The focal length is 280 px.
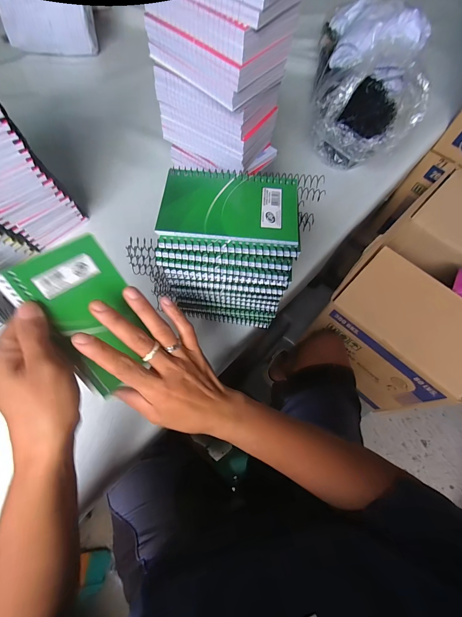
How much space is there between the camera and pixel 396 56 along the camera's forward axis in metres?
0.473

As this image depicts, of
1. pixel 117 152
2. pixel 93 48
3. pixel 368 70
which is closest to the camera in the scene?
pixel 368 70

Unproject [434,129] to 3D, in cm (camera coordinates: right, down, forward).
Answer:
(42.2, -36.9, 62.5)

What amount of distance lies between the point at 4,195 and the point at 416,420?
1.422m

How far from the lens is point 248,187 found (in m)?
0.283

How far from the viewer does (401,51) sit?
466 mm

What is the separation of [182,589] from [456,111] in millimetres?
947

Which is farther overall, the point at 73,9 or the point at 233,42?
the point at 73,9

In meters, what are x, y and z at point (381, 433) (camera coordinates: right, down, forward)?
(0.594, 0.496, 1.099)

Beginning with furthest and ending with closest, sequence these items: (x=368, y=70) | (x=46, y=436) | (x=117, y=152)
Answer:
(x=117, y=152), (x=368, y=70), (x=46, y=436)

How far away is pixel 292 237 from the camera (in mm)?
259

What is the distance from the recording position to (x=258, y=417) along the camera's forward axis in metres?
0.276

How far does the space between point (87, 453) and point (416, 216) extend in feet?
2.555

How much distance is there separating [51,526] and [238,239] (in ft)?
0.915

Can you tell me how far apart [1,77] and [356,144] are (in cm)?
78.3

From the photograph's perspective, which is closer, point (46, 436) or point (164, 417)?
point (46, 436)

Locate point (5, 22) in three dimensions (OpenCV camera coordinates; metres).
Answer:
(-0.465, -0.584, 0.587)

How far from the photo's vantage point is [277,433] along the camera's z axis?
0.916 ft

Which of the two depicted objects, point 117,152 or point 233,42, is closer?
point 233,42

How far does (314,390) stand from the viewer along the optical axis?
0.505m

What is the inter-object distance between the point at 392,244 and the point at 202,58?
2.090ft

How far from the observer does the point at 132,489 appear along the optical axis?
45.4cm

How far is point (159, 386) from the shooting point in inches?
8.92
